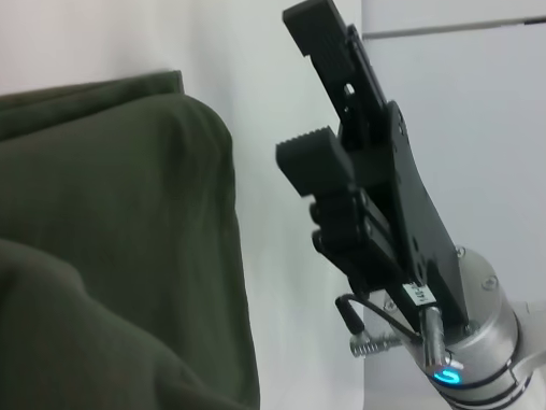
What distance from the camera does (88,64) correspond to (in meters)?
0.29

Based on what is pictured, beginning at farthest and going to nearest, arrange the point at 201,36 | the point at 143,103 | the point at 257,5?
the point at 257,5 > the point at 201,36 > the point at 143,103

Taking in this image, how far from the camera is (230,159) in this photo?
1.231 feet

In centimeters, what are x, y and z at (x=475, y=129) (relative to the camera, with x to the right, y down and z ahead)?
(19.6, -7.3, 63.1)

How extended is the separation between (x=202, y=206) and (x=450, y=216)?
0.37 m

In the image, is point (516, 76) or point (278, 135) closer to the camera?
point (278, 135)

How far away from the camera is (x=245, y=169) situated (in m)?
0.43

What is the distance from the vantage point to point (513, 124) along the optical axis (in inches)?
24.29

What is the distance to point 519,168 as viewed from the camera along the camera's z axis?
62.0 centimetres

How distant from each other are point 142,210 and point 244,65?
154 mm

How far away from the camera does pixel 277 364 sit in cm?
48.0

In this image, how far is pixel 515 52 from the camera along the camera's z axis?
609 millimetres

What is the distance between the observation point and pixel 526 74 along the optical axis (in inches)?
23.91

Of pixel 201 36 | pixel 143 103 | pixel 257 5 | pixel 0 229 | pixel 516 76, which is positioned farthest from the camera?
pixel 516 76

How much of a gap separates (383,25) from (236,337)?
0.40 metres

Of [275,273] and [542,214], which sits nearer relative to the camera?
[275,273]

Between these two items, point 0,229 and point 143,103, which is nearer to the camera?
point 0,229

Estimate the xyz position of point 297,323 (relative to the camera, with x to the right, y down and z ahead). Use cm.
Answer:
(1.9, 9.4, 51.7)

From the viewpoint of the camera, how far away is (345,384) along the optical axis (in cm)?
63.3

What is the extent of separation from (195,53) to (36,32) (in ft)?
0.40

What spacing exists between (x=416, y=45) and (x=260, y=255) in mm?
310

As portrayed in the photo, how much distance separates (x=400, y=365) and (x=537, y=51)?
35.2 centimetres

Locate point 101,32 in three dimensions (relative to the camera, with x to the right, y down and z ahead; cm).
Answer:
(-7.5, -7.6, 29.5)
